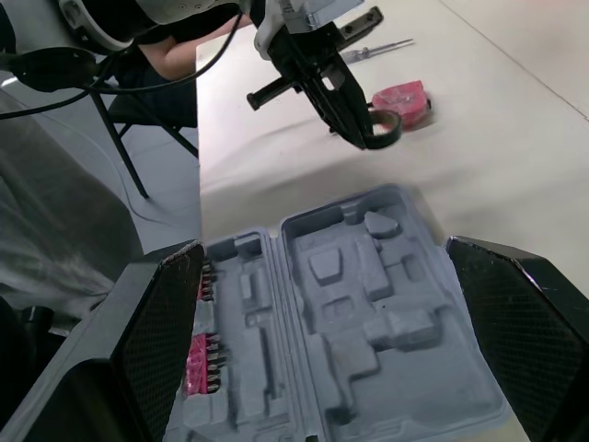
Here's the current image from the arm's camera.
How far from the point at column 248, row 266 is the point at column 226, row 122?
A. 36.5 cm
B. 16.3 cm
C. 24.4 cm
C
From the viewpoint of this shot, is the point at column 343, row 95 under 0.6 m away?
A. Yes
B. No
A
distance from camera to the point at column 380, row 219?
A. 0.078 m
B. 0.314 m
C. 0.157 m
B
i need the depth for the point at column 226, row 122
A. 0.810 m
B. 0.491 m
B
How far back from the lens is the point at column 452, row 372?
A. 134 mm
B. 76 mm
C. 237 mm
C
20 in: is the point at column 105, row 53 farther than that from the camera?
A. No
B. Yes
A
